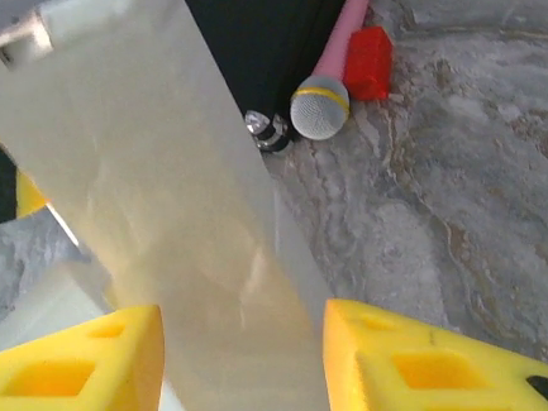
Operator: From the camera's view, which side of the pink microphone, left or right, is farther from the gripper?
Robot: Right.
Operator: To tap the pink microphone on the edge nearest to the gripper, which edge should the gripper aim for, left or right as seen by the camera?
Robot: Left.
